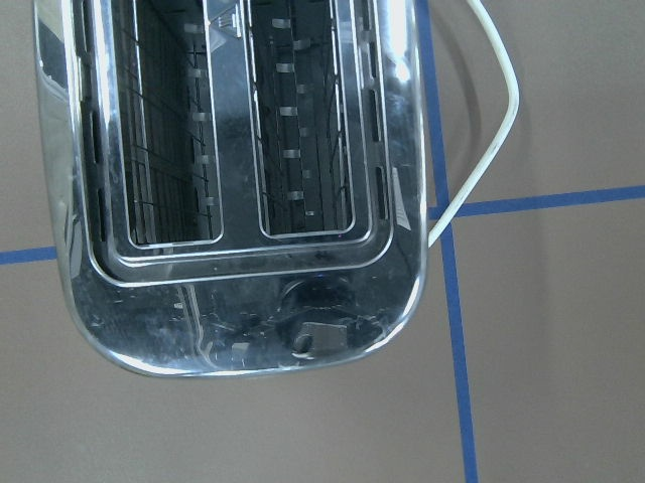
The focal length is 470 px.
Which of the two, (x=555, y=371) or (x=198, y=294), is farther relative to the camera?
(x=555, y=371)

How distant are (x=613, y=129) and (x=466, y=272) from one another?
0.531ft

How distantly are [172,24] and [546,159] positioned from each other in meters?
0.29

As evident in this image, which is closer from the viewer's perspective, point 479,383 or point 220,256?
point 220,256

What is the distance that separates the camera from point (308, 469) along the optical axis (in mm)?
368

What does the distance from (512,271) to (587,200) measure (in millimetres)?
81

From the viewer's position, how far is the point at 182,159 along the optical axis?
0.974 ft

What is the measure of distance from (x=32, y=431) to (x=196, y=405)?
13.1 centimetres

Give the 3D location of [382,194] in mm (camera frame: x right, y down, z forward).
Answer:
(24, -20, 188)

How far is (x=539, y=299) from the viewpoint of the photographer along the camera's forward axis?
368mm

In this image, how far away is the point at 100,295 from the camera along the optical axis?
0.608 ft

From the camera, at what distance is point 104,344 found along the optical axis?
0.19 metres

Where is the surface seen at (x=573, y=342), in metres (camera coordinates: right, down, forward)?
(0.198, 0.078, 0.368)

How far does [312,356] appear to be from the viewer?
0.19 m

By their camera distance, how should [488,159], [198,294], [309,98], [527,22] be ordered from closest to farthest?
[198,294], [309,98], [488,159], [527,22]

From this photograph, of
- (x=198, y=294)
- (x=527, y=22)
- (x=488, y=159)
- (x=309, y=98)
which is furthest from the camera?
(x=527, y=22)

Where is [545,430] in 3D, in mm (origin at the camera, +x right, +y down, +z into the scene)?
(176, 148, 368)

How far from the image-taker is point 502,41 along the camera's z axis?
14.43 inches

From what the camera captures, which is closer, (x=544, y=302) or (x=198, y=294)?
(x=198, y=294)

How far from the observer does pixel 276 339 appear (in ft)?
0.61

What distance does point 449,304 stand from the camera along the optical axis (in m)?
0.37

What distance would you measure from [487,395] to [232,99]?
30.4cm

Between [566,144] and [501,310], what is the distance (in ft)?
0.46
